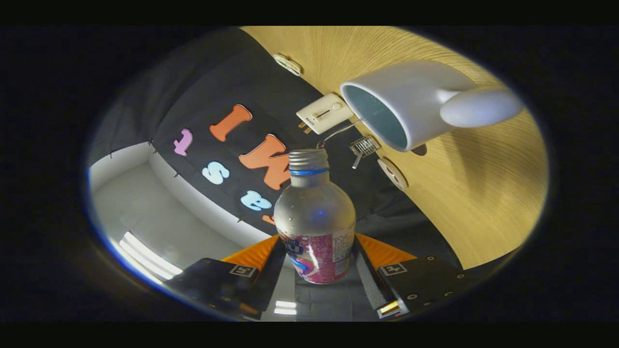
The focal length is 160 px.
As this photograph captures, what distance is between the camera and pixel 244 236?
185.3cm

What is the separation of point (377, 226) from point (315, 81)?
1.487m

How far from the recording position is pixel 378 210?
1.471 m

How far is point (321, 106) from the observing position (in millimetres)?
463

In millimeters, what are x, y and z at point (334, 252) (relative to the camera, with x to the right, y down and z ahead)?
(16, 62, 106)

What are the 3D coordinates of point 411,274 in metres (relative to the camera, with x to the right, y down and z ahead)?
(0.055, 0.060, 0.060)

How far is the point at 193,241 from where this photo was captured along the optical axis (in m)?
1.386

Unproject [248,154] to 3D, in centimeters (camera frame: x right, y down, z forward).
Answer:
(-42.2, -19.0, 95.5)

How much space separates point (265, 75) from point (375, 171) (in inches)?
41.67

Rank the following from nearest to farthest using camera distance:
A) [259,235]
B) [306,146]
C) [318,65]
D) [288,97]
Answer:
1. [318,65]
2. [288,97]
3. [306,146]
4. [259,235]

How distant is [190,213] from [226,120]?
1.524 m

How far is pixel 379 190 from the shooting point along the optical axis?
1303mm

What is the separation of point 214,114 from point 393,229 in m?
1.765

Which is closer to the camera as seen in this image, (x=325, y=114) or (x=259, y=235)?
(x=325, y=114)

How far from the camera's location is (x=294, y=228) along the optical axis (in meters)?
0.100

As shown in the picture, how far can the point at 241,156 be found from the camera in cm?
95.8

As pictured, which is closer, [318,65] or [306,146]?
[318,65]

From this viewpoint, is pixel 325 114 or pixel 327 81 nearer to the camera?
pixel 327 81

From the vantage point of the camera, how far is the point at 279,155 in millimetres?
985

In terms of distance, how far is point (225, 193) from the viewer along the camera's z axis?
3.833 feet

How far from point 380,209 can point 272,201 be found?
1.031 meters

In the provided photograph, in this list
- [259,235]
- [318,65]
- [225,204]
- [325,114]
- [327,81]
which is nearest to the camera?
[318,65]

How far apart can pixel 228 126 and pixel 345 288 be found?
1.710 meters
